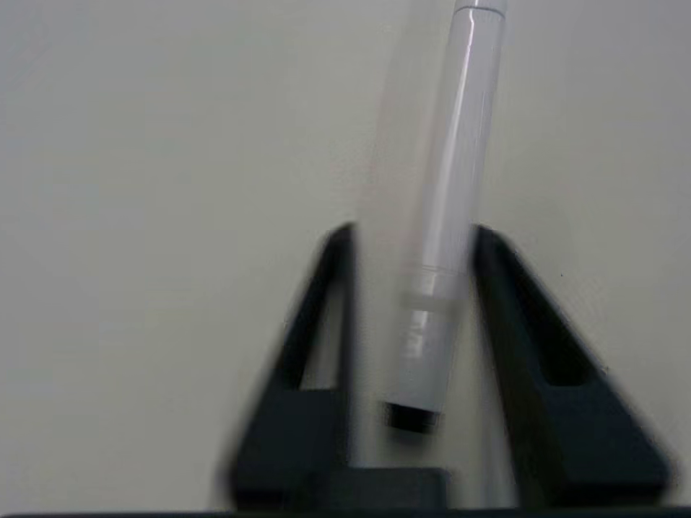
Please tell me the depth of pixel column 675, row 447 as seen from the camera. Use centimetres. Along the camera's viewing axis, pixel column 675, row 447 is 10.8cm out.
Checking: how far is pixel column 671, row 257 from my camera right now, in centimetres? Seen from the camera, pixel column 671, row 257 lies at a depth of 12.2cm.
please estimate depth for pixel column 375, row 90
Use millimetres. The distance between the lens and pixel column 375, row 90 is 146mm.
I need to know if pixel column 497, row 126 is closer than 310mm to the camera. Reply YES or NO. YES
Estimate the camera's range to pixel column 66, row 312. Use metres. Along the camera's viewing axis, pixel column 66, row 312 is 0.134m out.
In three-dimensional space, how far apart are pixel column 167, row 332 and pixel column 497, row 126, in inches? From pixel column 167, row 332 to pixel column 497, row 126 it is 4.4in.
